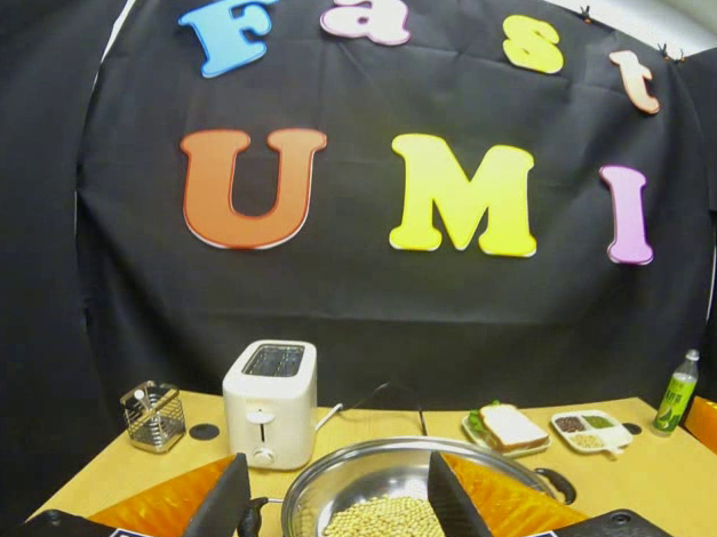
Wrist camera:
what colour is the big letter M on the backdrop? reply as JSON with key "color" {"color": "yellow"}
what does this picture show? A gripper's view of a tabletop with a toaster, a metal pan and some food items, set against a black backdrop with colourful letters.
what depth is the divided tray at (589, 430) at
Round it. 0.53 m
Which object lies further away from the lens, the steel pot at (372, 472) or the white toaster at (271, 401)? The white toaster
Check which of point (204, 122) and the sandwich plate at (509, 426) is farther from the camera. Point (204, 122)
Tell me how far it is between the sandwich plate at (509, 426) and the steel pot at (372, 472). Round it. 0.32 m
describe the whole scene A gripper with orange fingers is over a wooden table, in front of a metal pan holding small pale yellow bean-like pieces. Also on the table are a toaster, a wire basket, a plate with a sandwich, a divided dish and a green-labelled bottle. Behind it all hangs a black cloth with colourful letters spelling "Fast UMI".
